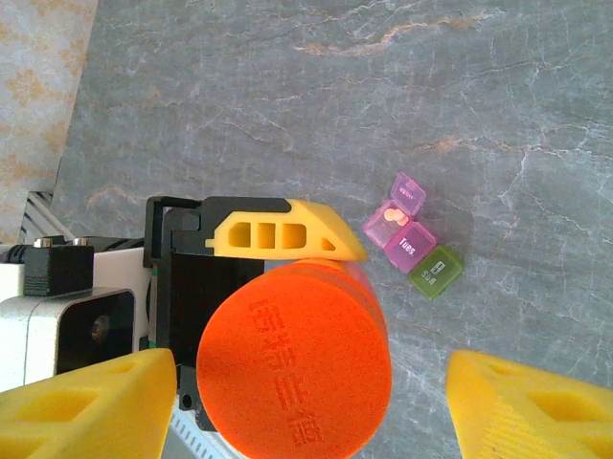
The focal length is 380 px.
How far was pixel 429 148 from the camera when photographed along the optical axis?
1.064 feet

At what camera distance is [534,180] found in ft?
0.942

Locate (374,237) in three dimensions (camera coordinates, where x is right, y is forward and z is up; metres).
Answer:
(0.057, 0.334, -0.010)

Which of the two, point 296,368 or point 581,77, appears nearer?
point 296,368

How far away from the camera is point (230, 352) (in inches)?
3.68

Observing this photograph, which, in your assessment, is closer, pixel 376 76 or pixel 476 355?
pixel 476 355

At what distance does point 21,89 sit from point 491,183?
68.7cm

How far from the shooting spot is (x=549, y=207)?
0.283 metres

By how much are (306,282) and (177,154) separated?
0.433 metres

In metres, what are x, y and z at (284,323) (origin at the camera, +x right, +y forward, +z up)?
(-0.006, 0.092, -0.024)

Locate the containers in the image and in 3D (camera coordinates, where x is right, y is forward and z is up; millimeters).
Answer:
(412, 240), at (85, 313, -12)

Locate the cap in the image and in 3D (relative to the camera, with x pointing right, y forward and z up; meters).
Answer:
(294, 359), at (-0.004, 0.092, -0.033)

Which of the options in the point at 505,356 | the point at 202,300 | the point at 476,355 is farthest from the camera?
the point at 505,356

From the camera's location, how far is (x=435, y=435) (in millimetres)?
335

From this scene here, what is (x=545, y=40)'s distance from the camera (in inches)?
10.96

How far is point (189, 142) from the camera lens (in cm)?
46.4

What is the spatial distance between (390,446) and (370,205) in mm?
232

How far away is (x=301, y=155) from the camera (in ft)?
1.271

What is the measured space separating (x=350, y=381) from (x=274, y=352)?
2.0 cm
